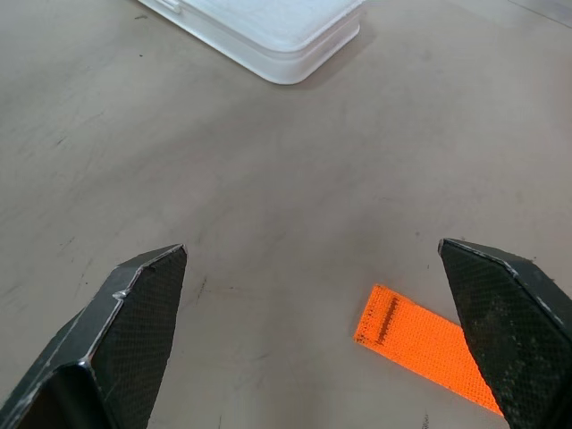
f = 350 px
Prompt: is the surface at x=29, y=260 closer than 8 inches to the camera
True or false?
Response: True

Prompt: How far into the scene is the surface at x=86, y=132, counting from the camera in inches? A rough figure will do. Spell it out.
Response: Six inches

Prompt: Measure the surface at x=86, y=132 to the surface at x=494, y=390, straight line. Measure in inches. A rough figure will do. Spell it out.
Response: Seven inches

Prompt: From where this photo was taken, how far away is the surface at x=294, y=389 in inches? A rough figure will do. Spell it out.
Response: Five inches

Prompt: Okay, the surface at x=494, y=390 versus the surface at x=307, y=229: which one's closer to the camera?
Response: The surface at x=494, y=390

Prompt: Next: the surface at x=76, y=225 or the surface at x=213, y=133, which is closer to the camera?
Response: The surface at x=76, y=225

